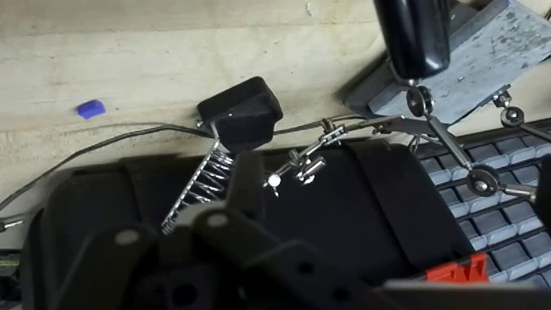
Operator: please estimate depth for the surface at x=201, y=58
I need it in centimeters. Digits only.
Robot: 33.8
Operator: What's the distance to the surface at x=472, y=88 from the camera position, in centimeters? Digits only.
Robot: 48.5
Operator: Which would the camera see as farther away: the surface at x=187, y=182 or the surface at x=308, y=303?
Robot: surface at x=187, y=182
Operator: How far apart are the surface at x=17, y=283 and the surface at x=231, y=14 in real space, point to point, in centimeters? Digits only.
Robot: 37.7
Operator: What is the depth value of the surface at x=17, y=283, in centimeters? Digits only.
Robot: 52.7
